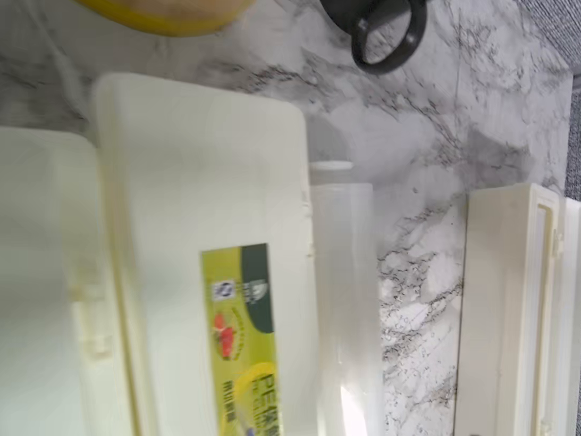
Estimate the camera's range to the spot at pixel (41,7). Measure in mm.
199 millimetres, roughly.
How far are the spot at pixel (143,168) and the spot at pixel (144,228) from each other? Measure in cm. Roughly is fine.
My estimate is 2 centimetres.
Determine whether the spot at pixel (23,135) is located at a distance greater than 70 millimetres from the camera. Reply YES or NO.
YES
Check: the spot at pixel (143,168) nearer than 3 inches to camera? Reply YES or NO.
NO
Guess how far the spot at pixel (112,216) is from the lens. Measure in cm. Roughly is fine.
The depth is 13 centimetres.
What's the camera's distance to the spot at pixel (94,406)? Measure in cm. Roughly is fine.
Roughly 13 centimetres from the viewpoint.
